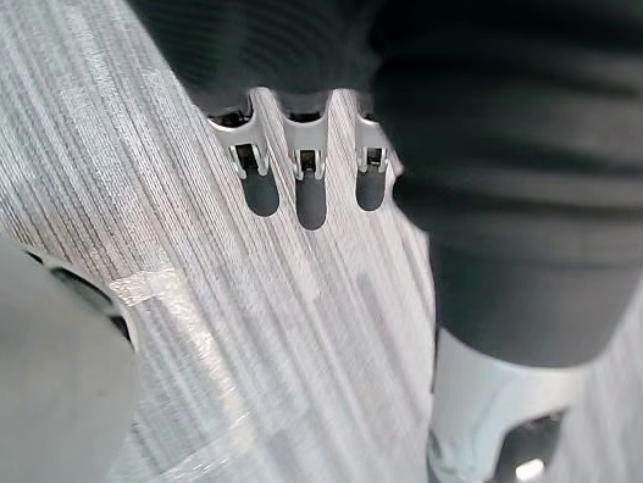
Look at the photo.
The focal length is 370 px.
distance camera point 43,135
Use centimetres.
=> ~44.2 centimetres
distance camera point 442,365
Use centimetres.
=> ~6.4 centimetres
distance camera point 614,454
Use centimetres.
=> ~99.4 centimetres
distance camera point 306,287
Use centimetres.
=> ~59.1 centimetres
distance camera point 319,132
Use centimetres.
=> ~14.5 centimetres
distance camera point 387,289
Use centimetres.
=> ~66.2 centimetres
